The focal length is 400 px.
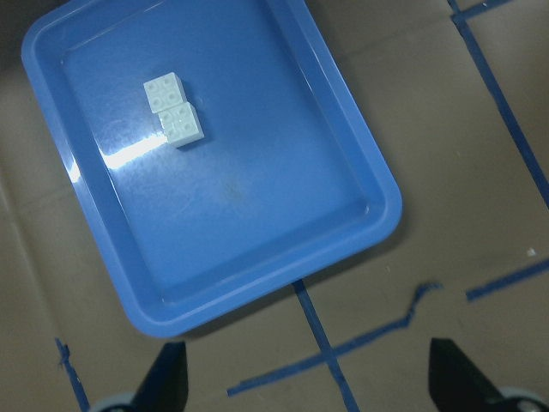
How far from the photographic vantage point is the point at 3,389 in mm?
396

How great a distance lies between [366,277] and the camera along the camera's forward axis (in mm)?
368

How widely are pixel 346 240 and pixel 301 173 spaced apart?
0.080 metres

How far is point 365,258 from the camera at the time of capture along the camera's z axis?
36.9cm

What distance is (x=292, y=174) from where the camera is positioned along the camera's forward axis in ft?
1.251

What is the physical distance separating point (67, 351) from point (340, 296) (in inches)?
10.72

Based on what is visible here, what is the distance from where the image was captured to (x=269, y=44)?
39.3cm

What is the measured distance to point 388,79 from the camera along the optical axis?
381 millimetres

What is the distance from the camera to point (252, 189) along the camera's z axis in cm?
38.4

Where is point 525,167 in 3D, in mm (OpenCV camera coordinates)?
(226, -35, 361)

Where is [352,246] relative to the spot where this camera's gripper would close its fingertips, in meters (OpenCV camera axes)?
(0.053, -0.023, 0.180)

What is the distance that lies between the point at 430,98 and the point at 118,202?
0.317 m

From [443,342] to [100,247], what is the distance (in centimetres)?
31.3

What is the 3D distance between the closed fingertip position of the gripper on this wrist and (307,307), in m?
0.215

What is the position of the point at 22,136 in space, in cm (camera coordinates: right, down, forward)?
(-26.4, -7.2, 41.4)

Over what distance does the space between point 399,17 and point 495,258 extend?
9.60 inches

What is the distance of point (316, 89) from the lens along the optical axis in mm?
376

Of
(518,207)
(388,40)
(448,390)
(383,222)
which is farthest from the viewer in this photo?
(388,40)

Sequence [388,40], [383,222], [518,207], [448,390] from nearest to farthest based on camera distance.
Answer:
[448,390] < [383,222] < [518,207] < [388,40]

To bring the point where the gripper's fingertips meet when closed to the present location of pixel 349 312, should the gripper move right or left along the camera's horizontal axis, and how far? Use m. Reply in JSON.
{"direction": "right", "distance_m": 0.056}

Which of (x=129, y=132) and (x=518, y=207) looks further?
(x=129, y=132)

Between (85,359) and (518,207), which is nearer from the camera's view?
(518,207)

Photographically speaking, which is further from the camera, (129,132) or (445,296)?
(129,132)

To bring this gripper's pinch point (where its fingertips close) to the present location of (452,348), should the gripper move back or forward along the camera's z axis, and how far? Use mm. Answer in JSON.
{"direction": "back", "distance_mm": 24}

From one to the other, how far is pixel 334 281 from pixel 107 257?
20.8 cm

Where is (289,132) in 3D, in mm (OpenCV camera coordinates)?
(13, -71, 385)

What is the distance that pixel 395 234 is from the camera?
0.368 meters
